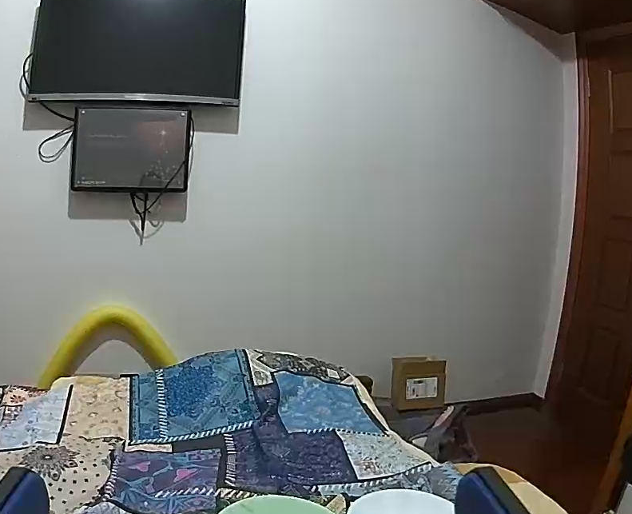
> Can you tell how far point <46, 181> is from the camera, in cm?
~149.9 centimeters
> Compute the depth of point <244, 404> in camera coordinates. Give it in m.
~0.909 meters
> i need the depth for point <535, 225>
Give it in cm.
~231.5 centimeters
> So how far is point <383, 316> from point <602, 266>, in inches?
~44.6 inches
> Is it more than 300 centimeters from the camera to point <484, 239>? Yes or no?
No
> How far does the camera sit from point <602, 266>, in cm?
~209.1 centimeters
